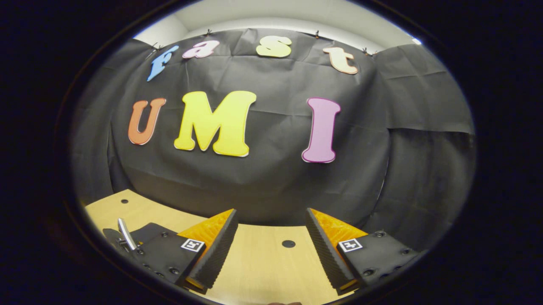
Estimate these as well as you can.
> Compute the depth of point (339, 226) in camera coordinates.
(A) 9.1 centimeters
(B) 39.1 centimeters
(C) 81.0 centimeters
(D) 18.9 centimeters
A
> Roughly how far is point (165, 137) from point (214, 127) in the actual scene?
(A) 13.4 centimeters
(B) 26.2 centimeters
B
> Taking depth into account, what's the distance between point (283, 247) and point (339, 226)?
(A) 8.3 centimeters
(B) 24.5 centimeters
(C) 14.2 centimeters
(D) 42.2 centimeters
D
